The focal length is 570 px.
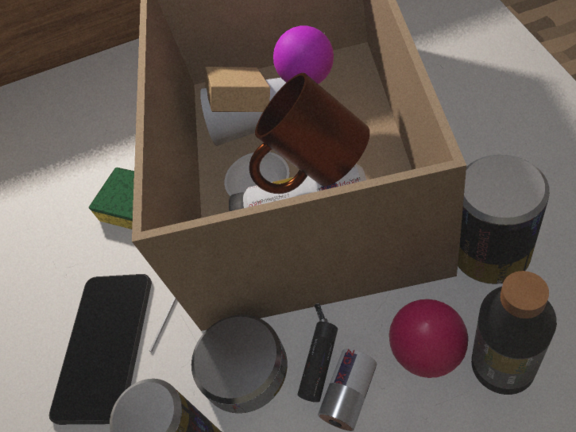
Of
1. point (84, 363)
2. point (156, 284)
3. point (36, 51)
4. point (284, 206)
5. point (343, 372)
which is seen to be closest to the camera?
point (284, 206)

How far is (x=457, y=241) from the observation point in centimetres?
50.8

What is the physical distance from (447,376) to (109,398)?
316mm

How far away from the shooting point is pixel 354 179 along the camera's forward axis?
547 millimetres

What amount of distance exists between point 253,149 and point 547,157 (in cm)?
33.5

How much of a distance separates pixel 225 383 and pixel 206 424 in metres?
0.058

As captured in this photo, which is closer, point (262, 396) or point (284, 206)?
point (284, 206)

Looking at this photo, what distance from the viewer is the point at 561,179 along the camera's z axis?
599 millimetres

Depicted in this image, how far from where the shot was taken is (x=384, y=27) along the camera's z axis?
60.6cm

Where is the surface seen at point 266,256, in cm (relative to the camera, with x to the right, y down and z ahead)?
(-1.8, 3.5, 48.6)

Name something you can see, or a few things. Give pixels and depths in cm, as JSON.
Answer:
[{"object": "battery", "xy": [318, 362], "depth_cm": 51.5}, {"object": "ball", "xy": [303, 54], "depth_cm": 60.2}, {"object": "can", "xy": [500, 217], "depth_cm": 46.1}]

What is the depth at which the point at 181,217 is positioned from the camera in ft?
1.887

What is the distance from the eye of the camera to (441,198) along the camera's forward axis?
0.452 metres

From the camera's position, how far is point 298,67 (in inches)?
23.93

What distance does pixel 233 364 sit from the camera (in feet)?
1.688

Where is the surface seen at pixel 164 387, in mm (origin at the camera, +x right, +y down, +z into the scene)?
(-88, 122, 408)

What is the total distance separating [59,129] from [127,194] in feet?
0.693

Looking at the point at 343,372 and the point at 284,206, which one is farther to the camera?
the point at 343,372
